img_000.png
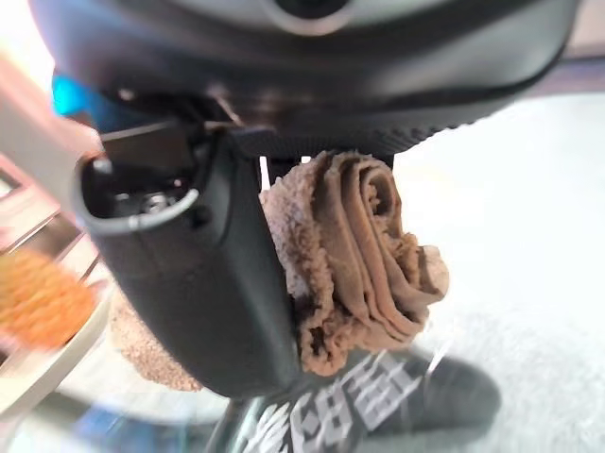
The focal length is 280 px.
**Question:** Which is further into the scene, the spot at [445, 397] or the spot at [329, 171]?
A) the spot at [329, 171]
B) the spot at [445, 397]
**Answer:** B

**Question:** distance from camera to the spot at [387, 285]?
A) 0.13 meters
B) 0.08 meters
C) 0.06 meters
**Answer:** B

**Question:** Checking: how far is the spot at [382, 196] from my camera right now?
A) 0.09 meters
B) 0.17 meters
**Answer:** A

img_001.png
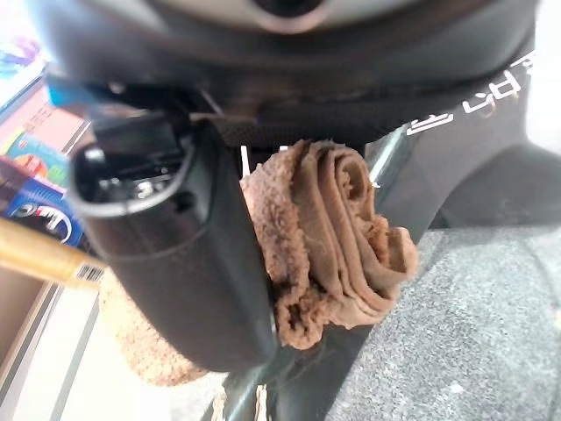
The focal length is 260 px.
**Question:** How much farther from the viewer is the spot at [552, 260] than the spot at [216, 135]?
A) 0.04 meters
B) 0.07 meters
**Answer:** B

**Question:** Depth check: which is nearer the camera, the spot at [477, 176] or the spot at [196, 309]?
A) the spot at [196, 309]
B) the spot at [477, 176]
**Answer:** A

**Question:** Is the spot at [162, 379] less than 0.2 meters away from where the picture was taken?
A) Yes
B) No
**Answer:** A

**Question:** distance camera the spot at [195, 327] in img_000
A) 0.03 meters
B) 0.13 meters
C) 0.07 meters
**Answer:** C

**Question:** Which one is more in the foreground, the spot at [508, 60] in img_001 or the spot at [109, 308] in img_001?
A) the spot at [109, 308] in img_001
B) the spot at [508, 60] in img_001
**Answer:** B

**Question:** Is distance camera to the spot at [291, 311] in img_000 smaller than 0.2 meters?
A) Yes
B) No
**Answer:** A

